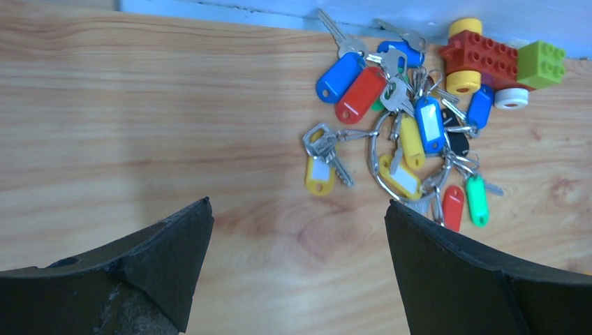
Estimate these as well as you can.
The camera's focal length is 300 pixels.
Input: Say the depth of the keys at (428,125).
Output: ~25.0 cm
Input: Is the point at (231,239) less than 30 cm from the camera?
Output: yes
Input: How far is the point at (304,42) from where the picture was taken?
Output: ~22.3 cm
Input: I need to know which of the point at (214,146) and the point at (540,93) is farther from the camera.
Output: the point at (540,93)
Input: The keys at (428,125) from the point at (214,146), distance?
Output: ~17.2 cm
Input: How far back from the point at (96,146) is the point at (415,22) along the optical axis?
Output: ~8.4 cm
Input: Next, the distance between the point at (96,146) and the point at (304,42).
Output: ~15.3 cm
